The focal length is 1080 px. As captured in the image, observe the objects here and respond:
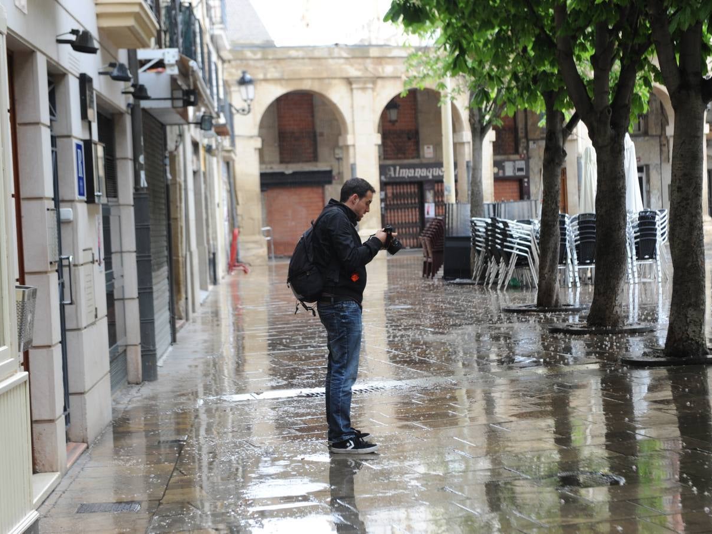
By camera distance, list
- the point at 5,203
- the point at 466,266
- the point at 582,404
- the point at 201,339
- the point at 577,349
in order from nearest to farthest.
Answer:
the point at 5,203
the point at 582,404
the point at 577,349
the point at 201,339
the point at 466,266

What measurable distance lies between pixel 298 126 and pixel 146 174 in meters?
28.1

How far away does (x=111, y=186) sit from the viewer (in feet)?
31.0

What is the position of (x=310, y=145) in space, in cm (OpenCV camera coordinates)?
(-168, -445, 3940)

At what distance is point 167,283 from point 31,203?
704 cm

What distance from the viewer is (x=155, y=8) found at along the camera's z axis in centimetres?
1278

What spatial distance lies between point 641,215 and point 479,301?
3862 millimetres

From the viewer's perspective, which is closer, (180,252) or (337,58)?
(180,252)

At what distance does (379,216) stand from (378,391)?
1035 inches

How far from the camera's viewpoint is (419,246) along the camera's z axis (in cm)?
4038

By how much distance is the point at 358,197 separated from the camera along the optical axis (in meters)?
6.64

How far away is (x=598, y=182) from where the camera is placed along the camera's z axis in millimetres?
11434

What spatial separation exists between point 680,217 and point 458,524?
5230 millimetres

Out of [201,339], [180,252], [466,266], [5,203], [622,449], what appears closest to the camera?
[5,203]

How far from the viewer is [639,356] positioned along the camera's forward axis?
945 cm

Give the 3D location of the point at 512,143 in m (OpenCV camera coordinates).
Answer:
(5.98, -4.69, 41.05)

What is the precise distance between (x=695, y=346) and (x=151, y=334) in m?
4.92

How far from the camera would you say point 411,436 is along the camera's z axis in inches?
267

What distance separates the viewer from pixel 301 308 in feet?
54.9

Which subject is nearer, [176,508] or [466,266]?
[176,508]

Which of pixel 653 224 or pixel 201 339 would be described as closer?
pixel 201 339

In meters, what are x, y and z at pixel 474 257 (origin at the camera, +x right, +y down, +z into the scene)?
(2.24, -0.17, 20.38)

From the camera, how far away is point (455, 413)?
746cm
